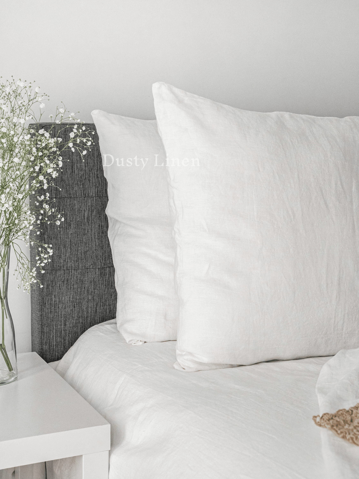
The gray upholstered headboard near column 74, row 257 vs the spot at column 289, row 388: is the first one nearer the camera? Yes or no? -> no
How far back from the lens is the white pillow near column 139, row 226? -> around 1.68 meters
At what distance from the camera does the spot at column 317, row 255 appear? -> around 1.49 meters
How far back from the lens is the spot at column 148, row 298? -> around 1.64 meters
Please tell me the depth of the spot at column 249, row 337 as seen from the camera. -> around 1.44 meters
